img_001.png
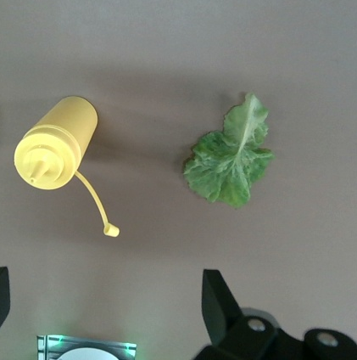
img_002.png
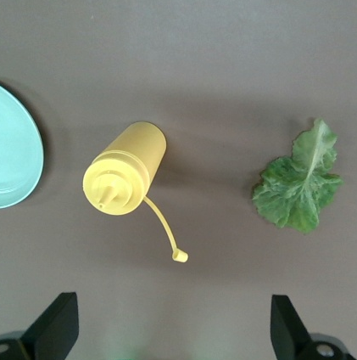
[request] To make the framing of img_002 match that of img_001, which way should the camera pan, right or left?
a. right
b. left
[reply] a.
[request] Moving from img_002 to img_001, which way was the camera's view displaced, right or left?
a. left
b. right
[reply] b.
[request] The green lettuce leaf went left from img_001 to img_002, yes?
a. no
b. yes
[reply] a.
